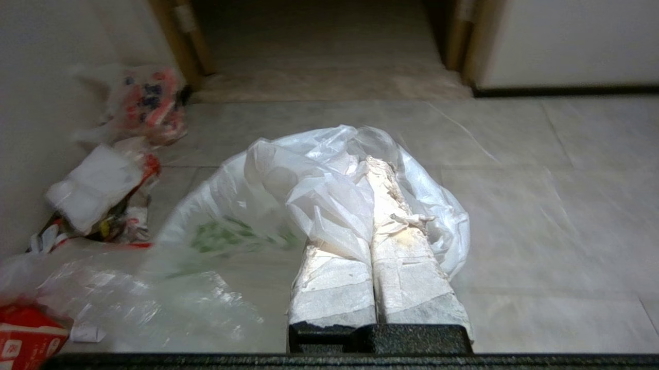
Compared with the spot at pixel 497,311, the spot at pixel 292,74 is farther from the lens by 736 mm.
